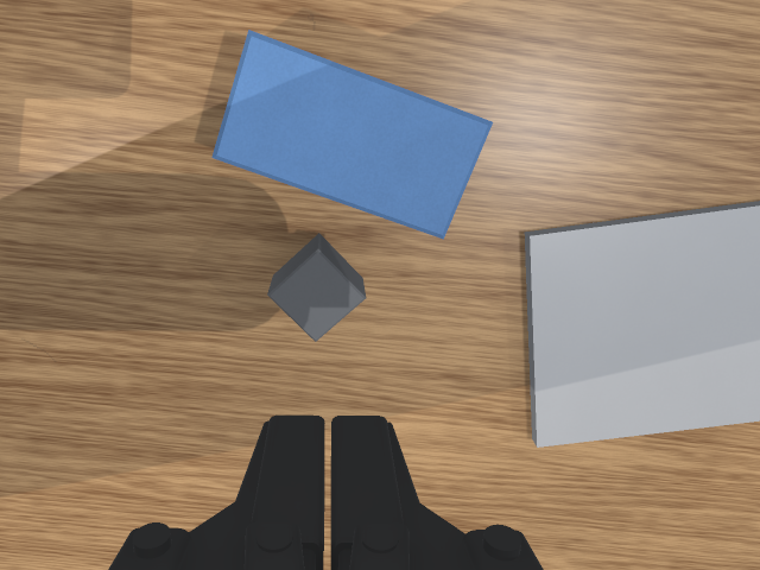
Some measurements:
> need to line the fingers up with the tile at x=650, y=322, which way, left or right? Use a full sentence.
In the photo, the tile at x=650, y=322 is found to the right of the gripper.
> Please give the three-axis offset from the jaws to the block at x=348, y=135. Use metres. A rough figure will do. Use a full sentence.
Measured from the fingertips in the gripper frame, the block at x=348, y=135 lies 0.01 meters right, 0.05 meters up and 0.08 meters forward.
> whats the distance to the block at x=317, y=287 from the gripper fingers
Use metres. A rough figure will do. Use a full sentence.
The gap from the gripper tips to the block at x=317, y=287 is around 0.09 meters.
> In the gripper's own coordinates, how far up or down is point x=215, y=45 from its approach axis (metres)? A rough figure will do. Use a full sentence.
In the wrist camera image, the vertical offset of point x=215, y=45 from the gripper's pointing line is 0.07 meters up.
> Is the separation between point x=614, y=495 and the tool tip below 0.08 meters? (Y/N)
N
